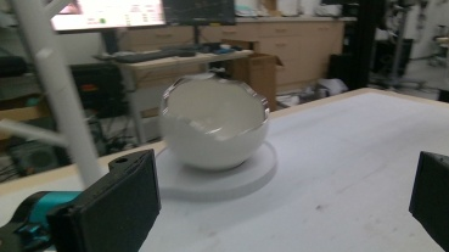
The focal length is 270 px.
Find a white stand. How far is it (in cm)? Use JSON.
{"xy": [186, 183], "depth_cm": 30.7}
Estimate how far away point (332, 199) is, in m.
0.298
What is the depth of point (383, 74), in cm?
397.9
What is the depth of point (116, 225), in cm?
6.3
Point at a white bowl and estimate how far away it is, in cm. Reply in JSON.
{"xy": [213, 119], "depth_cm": 37.1}
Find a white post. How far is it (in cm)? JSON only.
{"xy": [41, 40], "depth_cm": 20.8}
